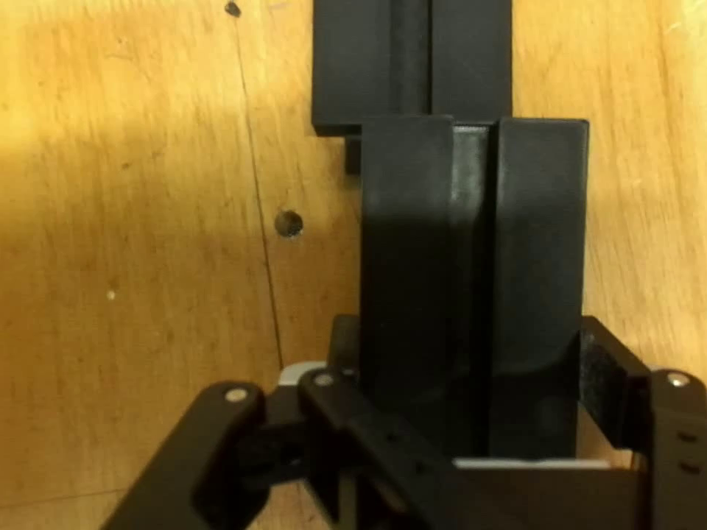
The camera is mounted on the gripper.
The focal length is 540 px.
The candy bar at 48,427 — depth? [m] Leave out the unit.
no candy bar visible

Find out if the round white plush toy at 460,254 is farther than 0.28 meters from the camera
not in the image

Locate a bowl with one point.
no bowl in this image

